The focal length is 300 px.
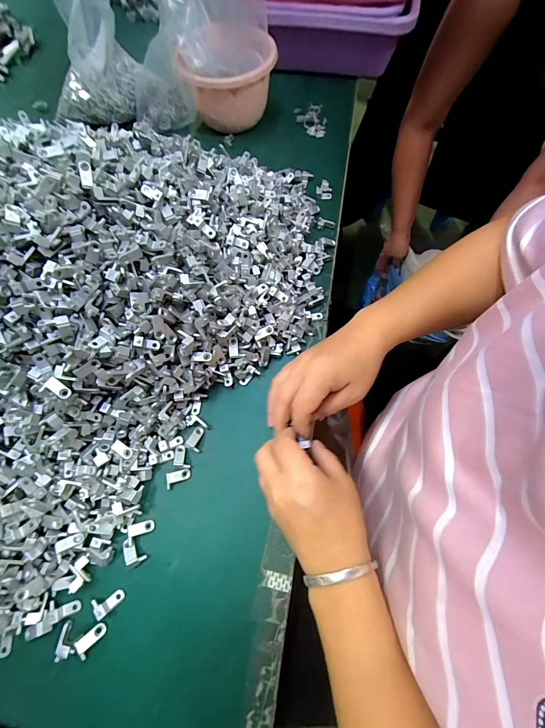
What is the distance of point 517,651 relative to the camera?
0.132 m

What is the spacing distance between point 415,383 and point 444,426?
0.130 metres

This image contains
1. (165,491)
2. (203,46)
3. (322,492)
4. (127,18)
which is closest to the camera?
(322,492)

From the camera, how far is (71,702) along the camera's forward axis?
0.819ft

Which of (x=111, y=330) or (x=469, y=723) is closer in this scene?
(x=469, y=723)

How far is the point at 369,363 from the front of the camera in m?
0.292

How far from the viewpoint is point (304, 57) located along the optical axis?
49.5 centimetres

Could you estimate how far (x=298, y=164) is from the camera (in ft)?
1.681

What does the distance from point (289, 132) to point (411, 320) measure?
411 mm

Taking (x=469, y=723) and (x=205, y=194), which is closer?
(x=469, y=723)

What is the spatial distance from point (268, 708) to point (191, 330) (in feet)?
1.063

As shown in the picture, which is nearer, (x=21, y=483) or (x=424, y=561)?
(x=424, y=561)

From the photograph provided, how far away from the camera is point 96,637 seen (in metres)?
0.260

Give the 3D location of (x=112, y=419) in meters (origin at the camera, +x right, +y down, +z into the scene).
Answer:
(-0.162, 0.057, 0.310)

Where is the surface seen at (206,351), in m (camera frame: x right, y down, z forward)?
(-0.068, -0.013, 0.313)

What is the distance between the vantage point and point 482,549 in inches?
6.73

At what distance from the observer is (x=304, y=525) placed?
231 mm

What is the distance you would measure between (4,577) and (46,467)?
87mm

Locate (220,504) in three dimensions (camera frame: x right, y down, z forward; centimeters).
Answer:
(-5.2, 14.0, 30.3)

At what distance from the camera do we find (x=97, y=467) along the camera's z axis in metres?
0.288

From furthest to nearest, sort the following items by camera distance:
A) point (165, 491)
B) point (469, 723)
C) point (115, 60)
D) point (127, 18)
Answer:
1. point (127, 18)
2. point (115, 60)
3. point (165, 491)
4. point (469, 723)

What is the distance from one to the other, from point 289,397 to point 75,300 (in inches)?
8.26

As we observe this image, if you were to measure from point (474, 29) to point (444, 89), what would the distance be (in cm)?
8.0
